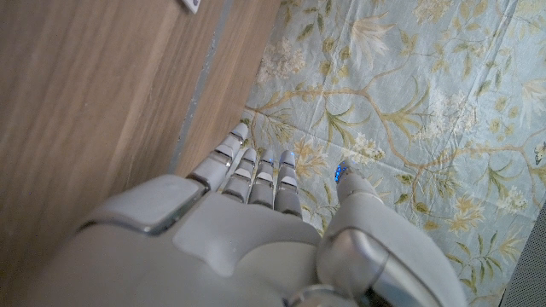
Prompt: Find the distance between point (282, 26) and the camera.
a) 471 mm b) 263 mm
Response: a)

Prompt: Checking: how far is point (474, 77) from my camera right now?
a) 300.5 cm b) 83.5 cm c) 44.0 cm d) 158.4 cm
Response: c)

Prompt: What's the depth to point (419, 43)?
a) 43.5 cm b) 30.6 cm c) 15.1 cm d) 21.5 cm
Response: a)

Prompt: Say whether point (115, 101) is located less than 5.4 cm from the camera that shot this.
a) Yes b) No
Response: b)

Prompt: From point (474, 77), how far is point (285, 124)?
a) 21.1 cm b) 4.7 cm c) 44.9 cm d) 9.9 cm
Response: c)

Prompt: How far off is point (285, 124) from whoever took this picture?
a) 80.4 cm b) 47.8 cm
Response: b)

